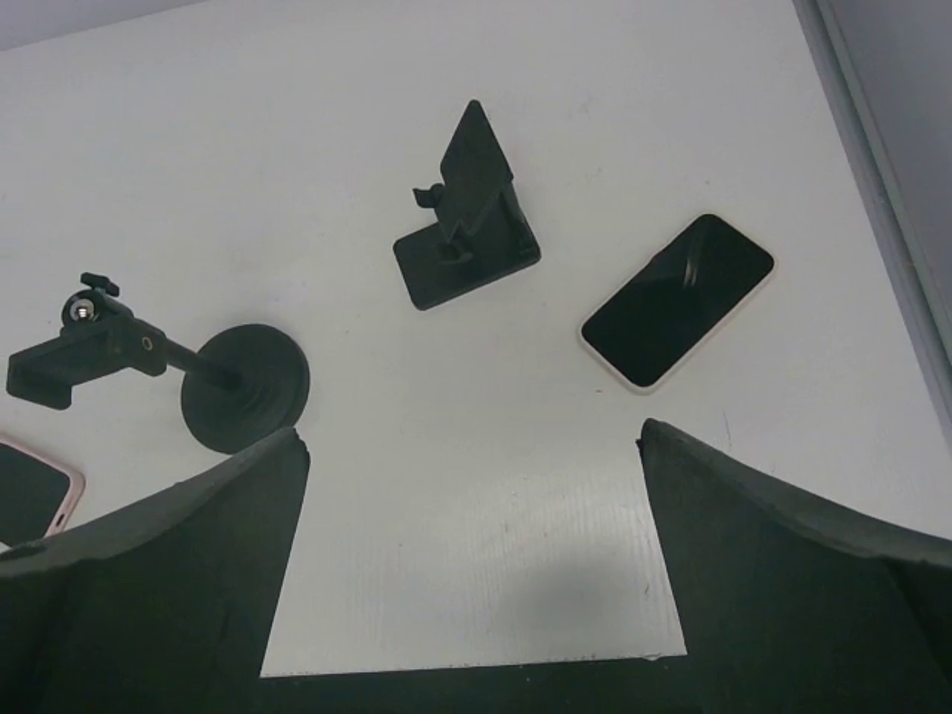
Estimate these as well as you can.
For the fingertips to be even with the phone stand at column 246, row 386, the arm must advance 0.203 m.
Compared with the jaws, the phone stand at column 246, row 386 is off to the left.
